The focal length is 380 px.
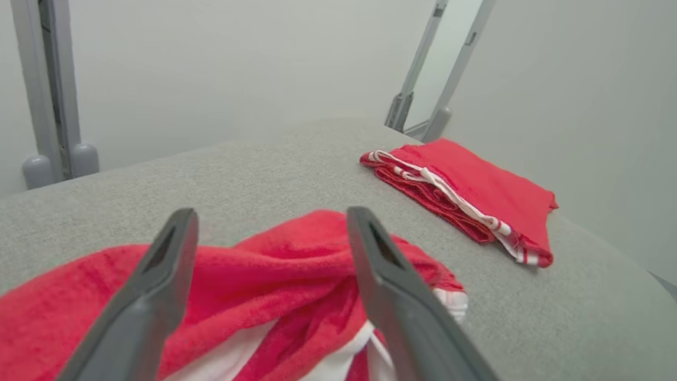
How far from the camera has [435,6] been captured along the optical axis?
1.089 m

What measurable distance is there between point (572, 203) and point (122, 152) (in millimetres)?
1036

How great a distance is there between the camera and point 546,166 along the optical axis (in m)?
1.031

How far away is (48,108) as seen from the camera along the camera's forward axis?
489 mm

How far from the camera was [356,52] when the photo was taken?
3.101 feet

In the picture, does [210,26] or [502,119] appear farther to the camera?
[502,119]

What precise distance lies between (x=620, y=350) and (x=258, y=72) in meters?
0.684

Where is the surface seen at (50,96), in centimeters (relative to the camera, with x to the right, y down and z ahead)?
(-41.0, -13.5, 48.3)

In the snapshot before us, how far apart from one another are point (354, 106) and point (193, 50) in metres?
0.532

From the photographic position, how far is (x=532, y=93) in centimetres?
102.2

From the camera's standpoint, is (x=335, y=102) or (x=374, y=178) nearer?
(x=374, y=178)

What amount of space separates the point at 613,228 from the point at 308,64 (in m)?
0.810

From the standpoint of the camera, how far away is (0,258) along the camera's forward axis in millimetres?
226

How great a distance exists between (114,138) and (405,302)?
65.7 centimetres

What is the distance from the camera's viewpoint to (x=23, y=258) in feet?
0.758

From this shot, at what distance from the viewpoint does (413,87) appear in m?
1.224

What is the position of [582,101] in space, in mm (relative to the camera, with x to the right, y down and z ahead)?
(566, -208, 954)

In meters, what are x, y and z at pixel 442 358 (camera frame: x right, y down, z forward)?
(0.017, 0.029, 0.066)

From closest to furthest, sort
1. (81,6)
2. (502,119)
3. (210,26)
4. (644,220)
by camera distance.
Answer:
(81,6)
(210,26)
(644,220)
(502,119)

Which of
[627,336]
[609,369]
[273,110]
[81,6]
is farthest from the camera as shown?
[273,110]

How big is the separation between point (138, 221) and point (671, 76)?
1017mm

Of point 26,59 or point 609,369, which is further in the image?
point 26,59

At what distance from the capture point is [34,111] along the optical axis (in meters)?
0.473
